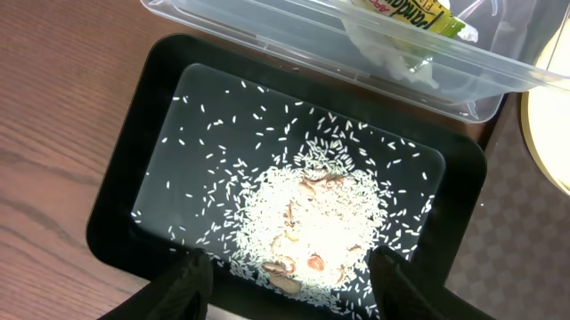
1. Given the gripper's current pointing direction, how far ahead of the fingertips is the black tray seen at <125, 178>, in inches?
Still 5.4 inches.
2. In this wrist-cam shot, is the black tray seen at <125, 178> on the left or the right side of the fingers?
Left, judging by the image.
